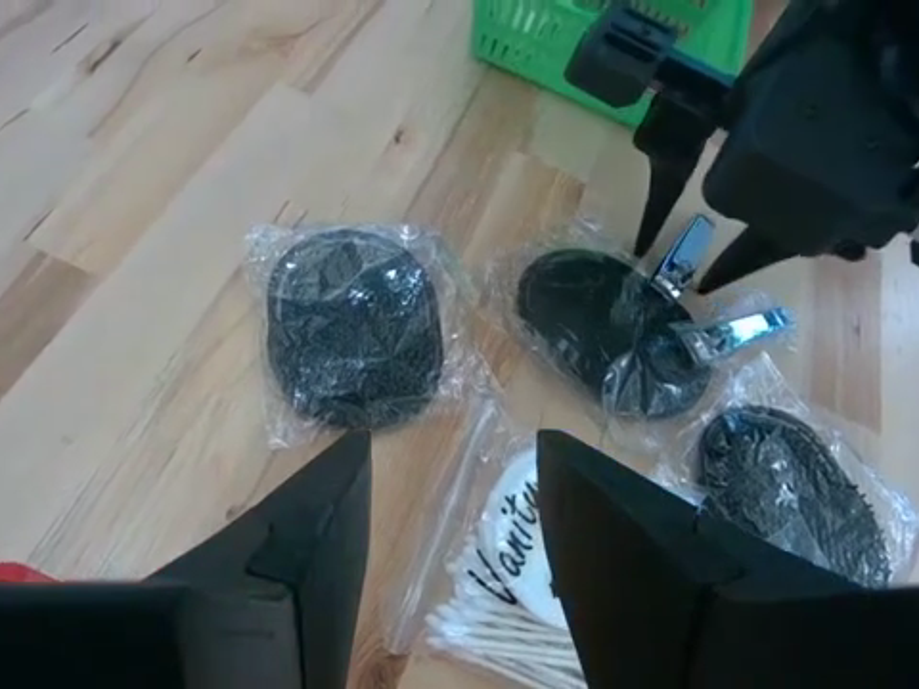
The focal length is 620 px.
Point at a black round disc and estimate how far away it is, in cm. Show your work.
Position in the image: (596, 309)
Endpoints: (538, 259), (694, 403)
Size in the image = √((694 − 538)² + (403 − 259)²) = 212 px
True size ≈ 9.7 cm
Depth = focal length × true size ÷ size in the image = 620 × 9.7 ÷ 212 = 28.4 cm
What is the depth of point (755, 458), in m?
0.267
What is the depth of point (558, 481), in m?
0.093
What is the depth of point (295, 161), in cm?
30.8
